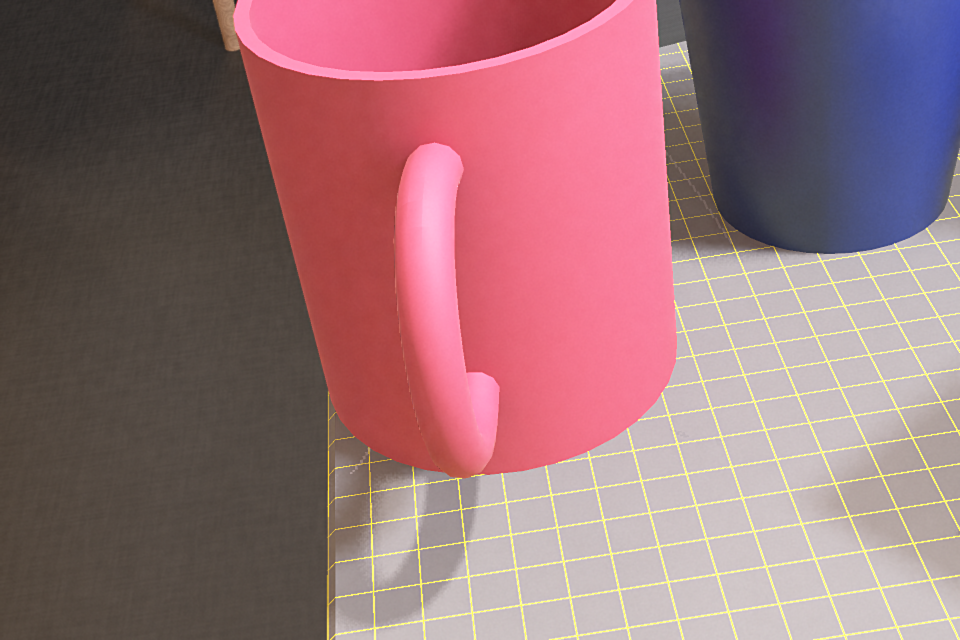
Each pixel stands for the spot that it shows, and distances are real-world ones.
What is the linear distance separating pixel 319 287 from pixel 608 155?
65mm

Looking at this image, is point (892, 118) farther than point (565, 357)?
Yes

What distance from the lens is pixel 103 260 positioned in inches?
62.55

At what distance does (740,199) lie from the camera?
1.111ft

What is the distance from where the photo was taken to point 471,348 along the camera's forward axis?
0.268m

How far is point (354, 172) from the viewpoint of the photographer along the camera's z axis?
0.250m

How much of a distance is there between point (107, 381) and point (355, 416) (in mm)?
1159

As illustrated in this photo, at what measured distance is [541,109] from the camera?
24.1 centimetres

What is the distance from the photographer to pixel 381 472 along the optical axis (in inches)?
11.55

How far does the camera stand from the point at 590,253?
26.4 centimetres

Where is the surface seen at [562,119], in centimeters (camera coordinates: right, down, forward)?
(1.5, -3.5, 24.5)

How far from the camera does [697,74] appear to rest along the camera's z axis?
0.329 meters

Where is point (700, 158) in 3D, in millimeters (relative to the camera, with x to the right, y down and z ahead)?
(60, -44, 378)

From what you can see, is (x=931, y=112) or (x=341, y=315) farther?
(x=931, y=112)

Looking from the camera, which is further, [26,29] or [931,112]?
[26,29]

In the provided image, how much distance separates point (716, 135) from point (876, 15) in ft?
0.180

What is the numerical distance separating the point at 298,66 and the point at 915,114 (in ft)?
0.475
